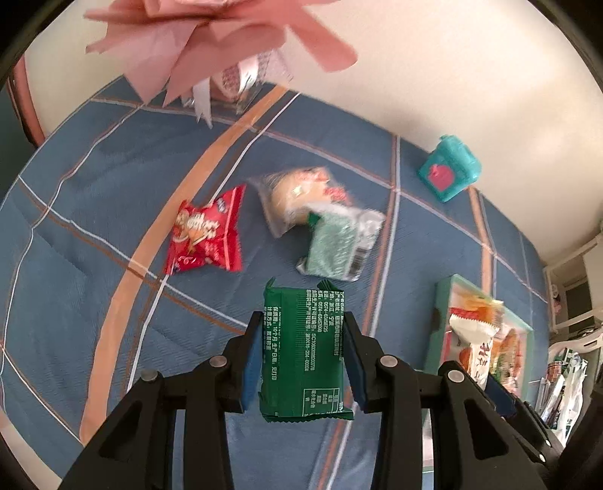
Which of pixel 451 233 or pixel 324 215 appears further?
pixel 451 233

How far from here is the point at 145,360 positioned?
152 mm

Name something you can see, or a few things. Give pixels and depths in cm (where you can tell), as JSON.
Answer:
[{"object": "red packet", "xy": [207, 233], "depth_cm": 16.7}, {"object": "pale green packet", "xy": [339, 244], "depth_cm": 19.5}, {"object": "clear bread packet", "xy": [298, 195]}, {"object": "dark green snack packet", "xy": [303, 351], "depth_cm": 10.3}]

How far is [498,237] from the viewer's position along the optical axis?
0.352 m

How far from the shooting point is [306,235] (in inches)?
9.37

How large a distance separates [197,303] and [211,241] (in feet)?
0.195

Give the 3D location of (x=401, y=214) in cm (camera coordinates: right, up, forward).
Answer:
(13.5, 5.9, 28.4)

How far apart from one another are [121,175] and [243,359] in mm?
273

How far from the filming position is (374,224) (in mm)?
191

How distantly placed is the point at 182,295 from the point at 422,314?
0.834 feet

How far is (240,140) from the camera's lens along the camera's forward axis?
268 mm

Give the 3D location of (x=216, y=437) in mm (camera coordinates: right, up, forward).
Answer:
(-21, -46, 43)

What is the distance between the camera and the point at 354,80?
12.21 inches

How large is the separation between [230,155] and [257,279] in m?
0.159

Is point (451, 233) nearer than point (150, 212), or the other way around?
point (150, 212)

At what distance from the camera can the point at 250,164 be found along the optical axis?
0.837 feet

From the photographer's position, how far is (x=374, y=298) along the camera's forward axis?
23.1 centimetres

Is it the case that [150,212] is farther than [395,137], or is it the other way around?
[395,137]
